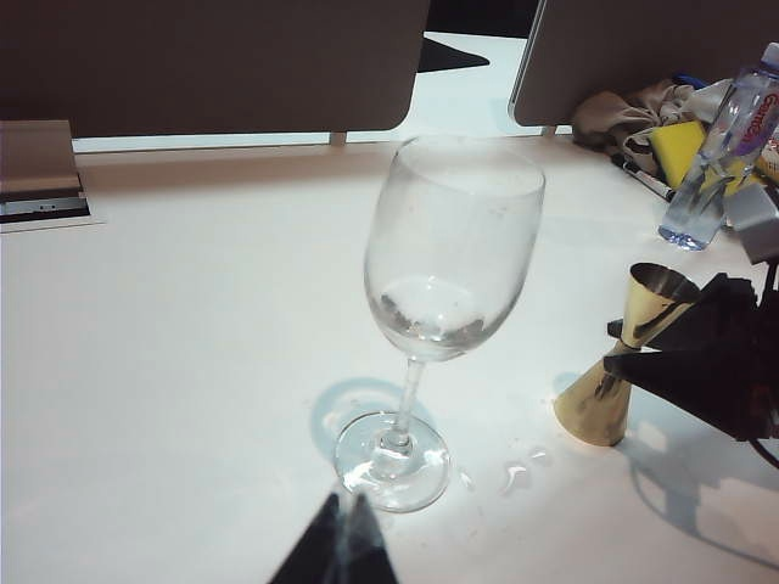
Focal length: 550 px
Input: What is the remaining forward travel for the fingers to reach the jigger seen at (590, 408)? Tell me briefly.
Output: 0.237 metres in the pointing direction.
Input: Work out how far left or right the jigger seen at (590, 408) is from the claw. Tell me briefly.
Output: My estimate is 0.140 metres right.
